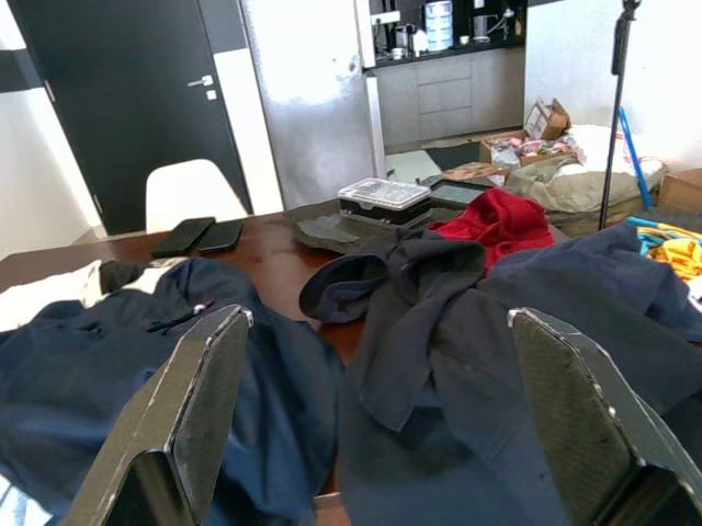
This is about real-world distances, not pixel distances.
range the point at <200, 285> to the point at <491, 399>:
0.30 meters
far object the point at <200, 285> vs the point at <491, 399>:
the point at <200, 285>
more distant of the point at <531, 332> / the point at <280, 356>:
the point at <280, 356>
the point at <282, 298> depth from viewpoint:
0.61 meters
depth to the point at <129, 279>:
0.51 meters
